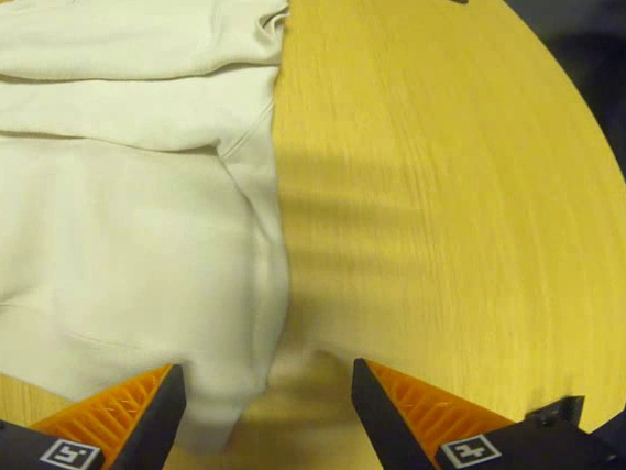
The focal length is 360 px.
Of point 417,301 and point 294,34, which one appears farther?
point 294,34

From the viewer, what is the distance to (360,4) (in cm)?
31.7

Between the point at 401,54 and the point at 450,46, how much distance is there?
8.1cm

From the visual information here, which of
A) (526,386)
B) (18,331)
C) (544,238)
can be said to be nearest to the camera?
(18,331)

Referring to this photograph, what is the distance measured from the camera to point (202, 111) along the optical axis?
0.715 ft

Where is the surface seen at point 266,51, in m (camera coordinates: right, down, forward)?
(-0.033, -0.164, 0.241)

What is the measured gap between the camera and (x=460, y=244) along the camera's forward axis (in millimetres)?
228

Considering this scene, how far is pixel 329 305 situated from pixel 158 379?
105mm

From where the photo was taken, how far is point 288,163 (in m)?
0.227

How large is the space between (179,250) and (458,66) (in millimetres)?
329

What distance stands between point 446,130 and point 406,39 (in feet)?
0.453

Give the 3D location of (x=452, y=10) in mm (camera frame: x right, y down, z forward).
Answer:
(204, -335, 356)

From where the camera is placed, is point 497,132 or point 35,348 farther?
point 497,132

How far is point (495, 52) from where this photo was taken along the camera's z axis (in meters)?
0.333

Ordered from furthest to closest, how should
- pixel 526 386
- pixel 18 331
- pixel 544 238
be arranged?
1. pixel 544 238
2. pixel 526 386
3. pixel 18 331

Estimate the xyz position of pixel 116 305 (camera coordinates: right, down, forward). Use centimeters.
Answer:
(-9.9, 4.3, 15.6)

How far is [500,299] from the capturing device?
21.9cm

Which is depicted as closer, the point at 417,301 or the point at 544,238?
the point at 417,301

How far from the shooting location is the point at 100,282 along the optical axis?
15.8cm

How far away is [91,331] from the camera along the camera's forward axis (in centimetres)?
14.9

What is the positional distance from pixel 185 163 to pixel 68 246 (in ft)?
0.296

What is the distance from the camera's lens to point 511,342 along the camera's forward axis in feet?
0.687

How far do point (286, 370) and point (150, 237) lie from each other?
0.111 m
